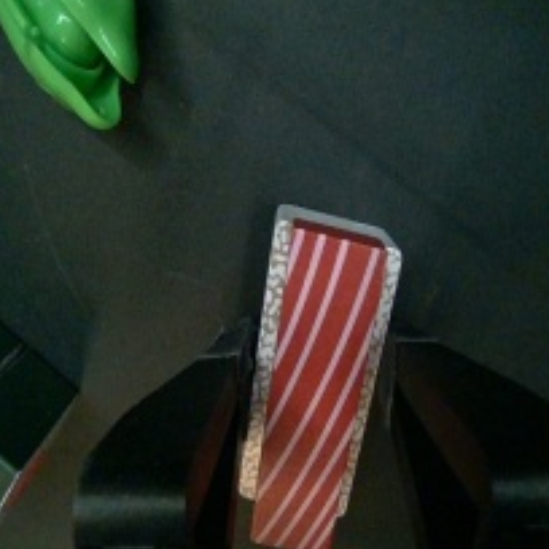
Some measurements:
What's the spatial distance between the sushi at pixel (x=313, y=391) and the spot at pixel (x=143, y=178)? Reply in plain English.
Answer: The distance is about 7.6cm.
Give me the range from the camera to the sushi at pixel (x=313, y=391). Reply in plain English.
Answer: 12.9cm or so.
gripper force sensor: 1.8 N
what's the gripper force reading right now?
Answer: the gripper force sensor reads 1.8 N.
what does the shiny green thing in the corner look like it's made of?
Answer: smooth, glossy plastic
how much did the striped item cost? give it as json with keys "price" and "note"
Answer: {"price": null, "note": "can't tell the price from a photo"}
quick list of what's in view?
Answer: striped sushi-like item, green pod-like object, black gripper fingers, dark surface
